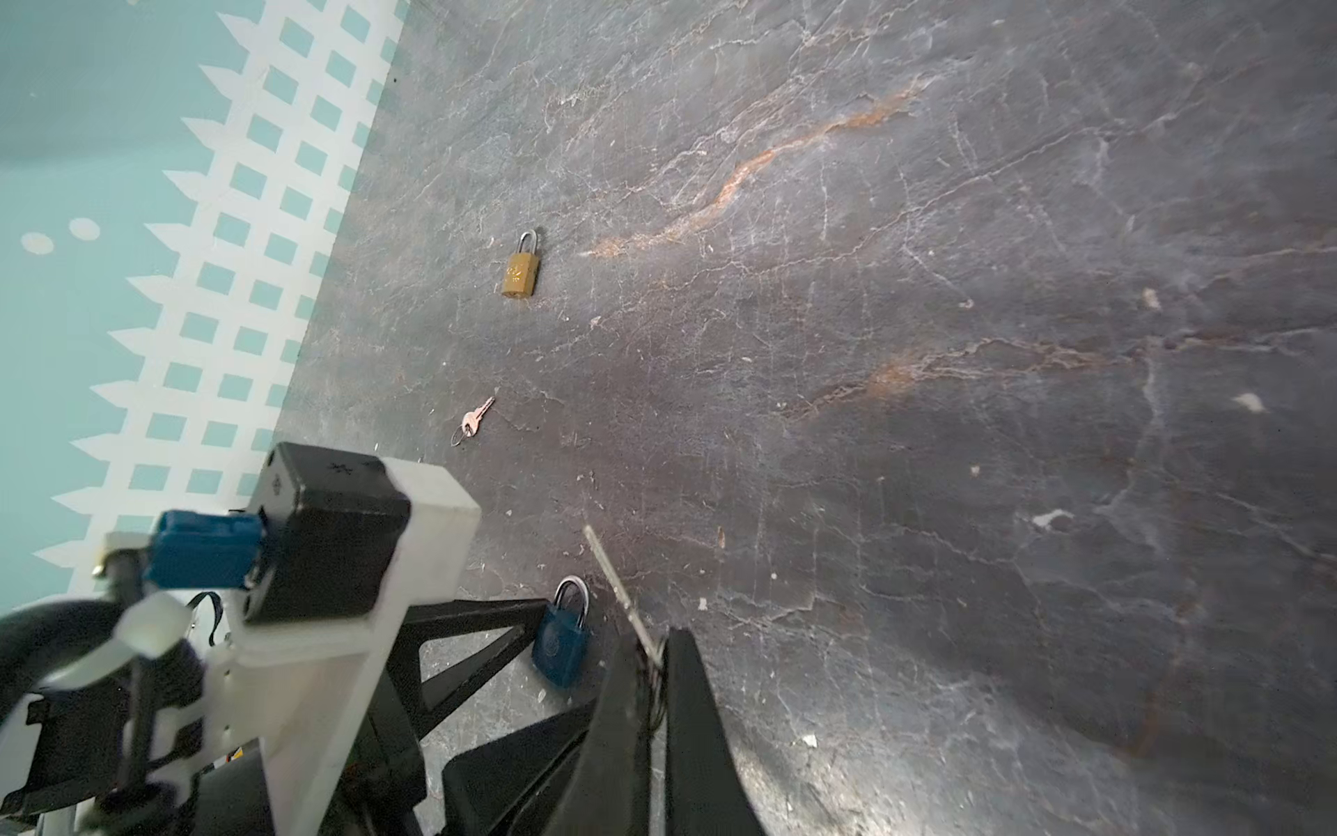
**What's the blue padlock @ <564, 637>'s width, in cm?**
2.4 cm

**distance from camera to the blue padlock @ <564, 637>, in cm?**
21.4 cm

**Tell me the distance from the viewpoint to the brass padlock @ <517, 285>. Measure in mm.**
293 mm

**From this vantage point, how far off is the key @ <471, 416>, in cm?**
31.0 cm

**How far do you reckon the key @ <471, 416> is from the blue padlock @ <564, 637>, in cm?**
15.5 cm

